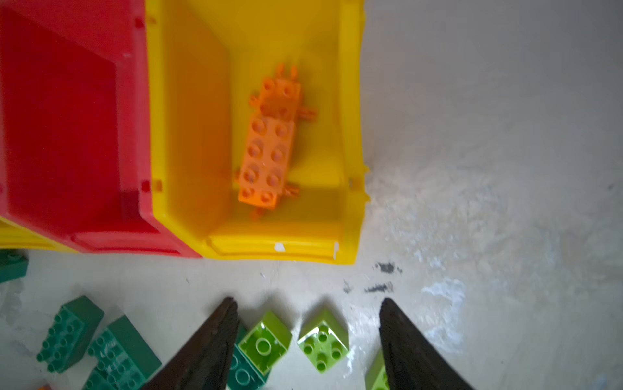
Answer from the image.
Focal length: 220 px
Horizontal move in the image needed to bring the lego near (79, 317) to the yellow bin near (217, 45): right.
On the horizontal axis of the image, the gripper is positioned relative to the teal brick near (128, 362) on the right.
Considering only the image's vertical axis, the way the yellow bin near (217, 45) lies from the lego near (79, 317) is up.
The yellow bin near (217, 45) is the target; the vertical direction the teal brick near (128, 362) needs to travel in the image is up.
